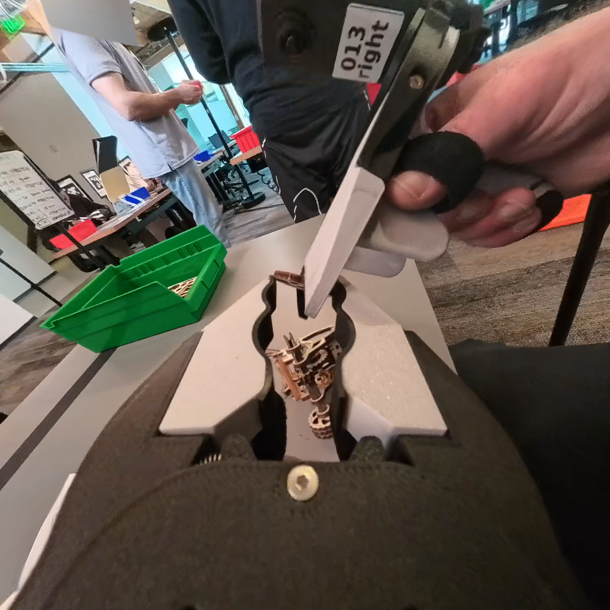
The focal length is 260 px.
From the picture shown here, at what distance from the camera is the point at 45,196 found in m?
1.290

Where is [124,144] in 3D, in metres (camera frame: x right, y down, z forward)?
(-1.026, -0.910, 1.453)

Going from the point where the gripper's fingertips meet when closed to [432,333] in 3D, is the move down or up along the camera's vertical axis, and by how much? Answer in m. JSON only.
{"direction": "down", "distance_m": 0.044}

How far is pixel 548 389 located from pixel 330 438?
0.549ft

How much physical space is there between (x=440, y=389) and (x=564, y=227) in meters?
1.666

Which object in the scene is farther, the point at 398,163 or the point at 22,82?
the point at 22,82

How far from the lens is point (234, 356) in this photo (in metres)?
0.082

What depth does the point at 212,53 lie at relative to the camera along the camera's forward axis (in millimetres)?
852

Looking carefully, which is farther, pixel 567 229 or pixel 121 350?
pixel 567 229

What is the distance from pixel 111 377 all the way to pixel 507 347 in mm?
562

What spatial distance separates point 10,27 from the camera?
132.04 inches

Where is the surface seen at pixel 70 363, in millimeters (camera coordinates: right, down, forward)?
(-504, 125, 549)

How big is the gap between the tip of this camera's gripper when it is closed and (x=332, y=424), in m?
0.128

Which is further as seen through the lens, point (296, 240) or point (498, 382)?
point (296, 240)

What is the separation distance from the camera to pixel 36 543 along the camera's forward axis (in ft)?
0.802

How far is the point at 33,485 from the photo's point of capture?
32.2 cm

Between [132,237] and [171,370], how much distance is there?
8.851 feet

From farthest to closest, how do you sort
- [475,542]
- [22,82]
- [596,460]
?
1. [22,82]
2. [596,460]
3. [475,542]

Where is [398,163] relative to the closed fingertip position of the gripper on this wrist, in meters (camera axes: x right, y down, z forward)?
(0.040, -0.045, -0.042)

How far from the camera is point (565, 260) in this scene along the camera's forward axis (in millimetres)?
1059

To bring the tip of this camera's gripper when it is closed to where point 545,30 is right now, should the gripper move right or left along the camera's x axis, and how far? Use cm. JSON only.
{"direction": "right", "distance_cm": 150.2}

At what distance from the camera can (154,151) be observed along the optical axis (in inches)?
56.00

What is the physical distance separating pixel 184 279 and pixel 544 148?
65.2cm

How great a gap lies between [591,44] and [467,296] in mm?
1180

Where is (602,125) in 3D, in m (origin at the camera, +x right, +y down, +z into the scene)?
(0.125, -0.075, 0.107)

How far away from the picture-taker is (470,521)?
0.145 ft

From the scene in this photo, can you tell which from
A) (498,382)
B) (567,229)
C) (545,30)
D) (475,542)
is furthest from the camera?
(545,30)
